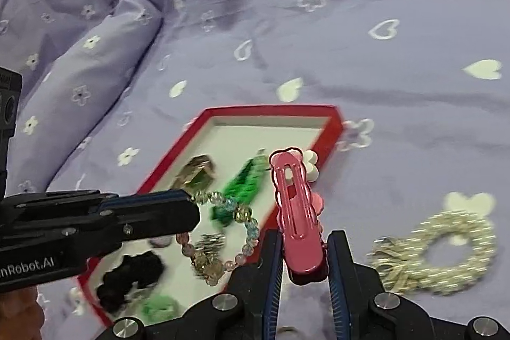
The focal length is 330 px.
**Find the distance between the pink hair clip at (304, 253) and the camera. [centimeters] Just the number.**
11.3

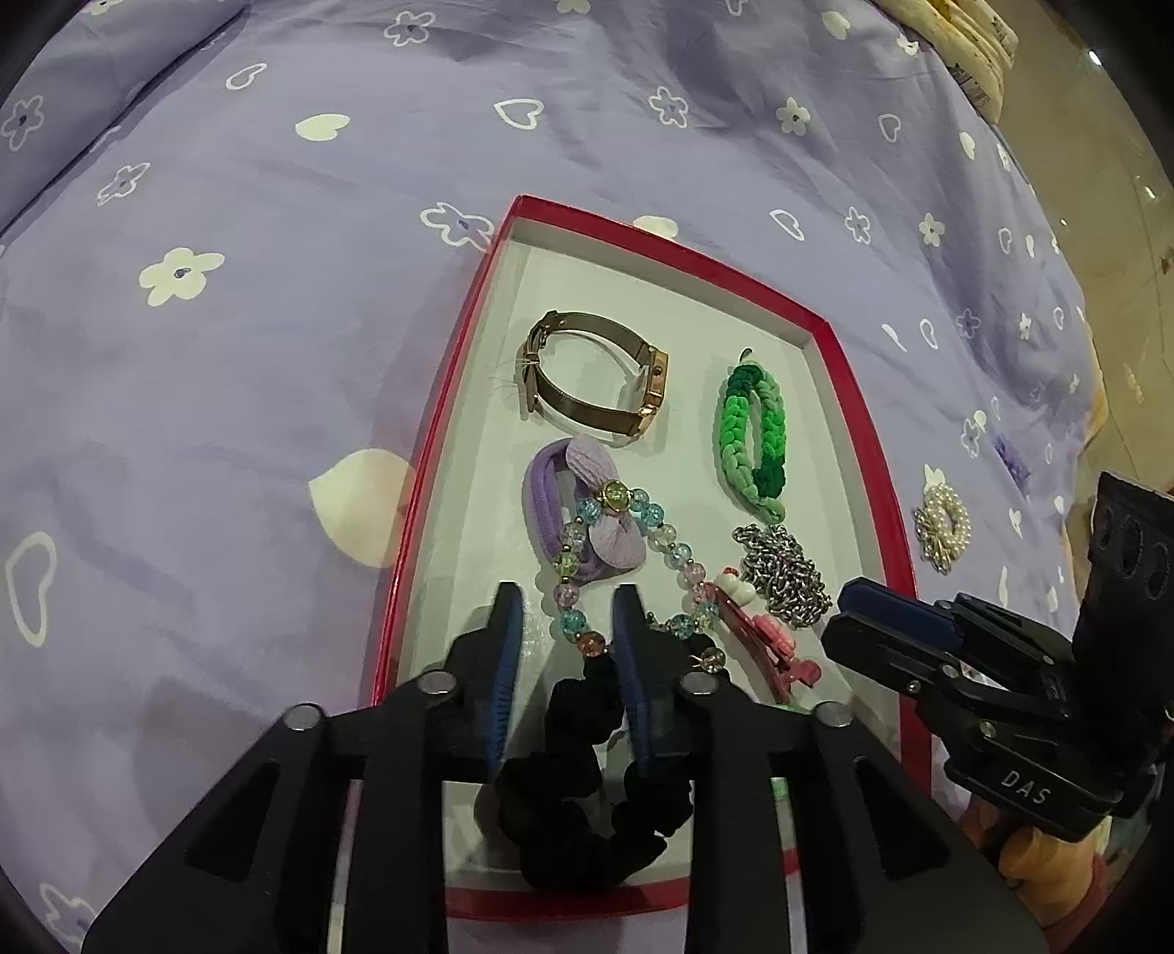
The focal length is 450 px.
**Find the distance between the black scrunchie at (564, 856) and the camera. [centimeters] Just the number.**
8.8

